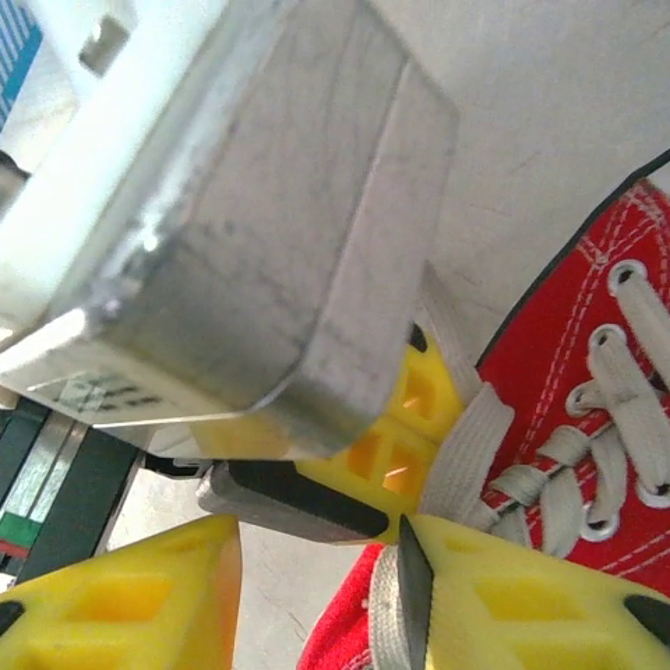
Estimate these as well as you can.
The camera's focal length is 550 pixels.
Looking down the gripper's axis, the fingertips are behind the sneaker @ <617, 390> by 1.5 in.
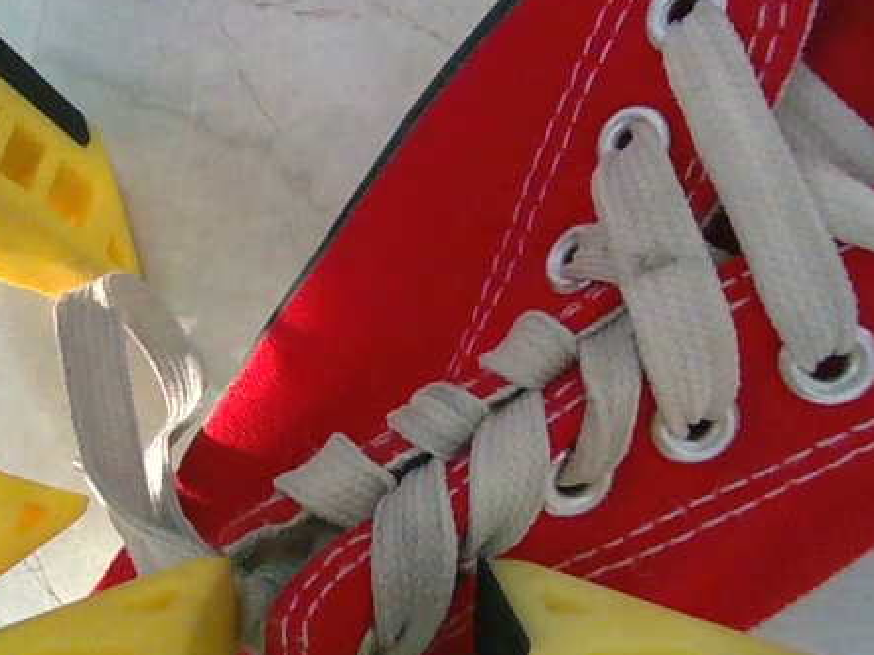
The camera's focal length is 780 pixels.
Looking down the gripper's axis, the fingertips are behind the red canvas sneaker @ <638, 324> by 0.3 in.
